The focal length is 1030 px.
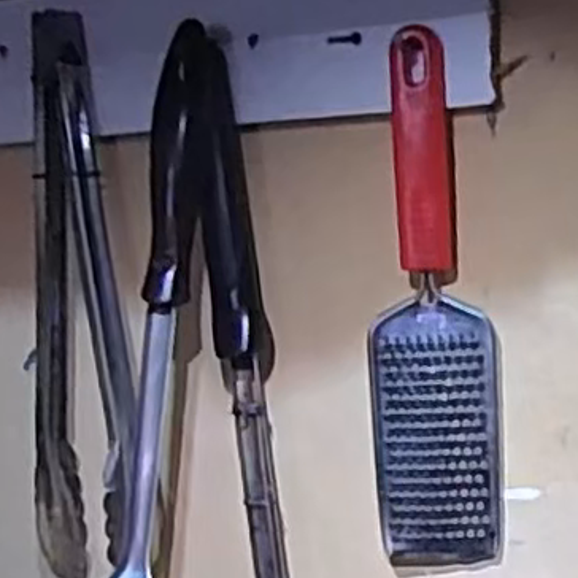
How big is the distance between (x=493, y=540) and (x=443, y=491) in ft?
0.106

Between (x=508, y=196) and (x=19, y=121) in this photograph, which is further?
(x=19, y=121)

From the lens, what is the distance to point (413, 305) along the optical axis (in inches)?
17.62

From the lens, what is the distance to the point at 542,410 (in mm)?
442

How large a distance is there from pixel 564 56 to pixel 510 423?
0.519 ft

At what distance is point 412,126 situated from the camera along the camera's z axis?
43.9cm

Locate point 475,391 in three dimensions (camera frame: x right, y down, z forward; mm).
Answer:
(82, 45, 445)

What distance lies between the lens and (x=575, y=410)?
43.6cm

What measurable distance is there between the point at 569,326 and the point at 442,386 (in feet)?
0.199

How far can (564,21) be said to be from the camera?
430mm

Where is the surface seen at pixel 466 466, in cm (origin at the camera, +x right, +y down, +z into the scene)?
(7.9, 7.9, 44.7)

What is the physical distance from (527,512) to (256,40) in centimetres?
24.6

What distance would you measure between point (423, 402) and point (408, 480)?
3.6 centimetres

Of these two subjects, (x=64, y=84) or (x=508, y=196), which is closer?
(x=508, y=196)

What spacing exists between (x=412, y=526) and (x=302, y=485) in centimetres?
6.4

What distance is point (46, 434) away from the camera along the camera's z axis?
53.0cm

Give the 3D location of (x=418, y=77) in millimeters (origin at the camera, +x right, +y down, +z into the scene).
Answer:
(55, -89, 440)

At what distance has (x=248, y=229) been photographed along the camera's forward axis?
1.612ft

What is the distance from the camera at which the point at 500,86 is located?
43.9 centimetres

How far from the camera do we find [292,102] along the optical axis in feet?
1.567

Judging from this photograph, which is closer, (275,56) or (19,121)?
(275,56)
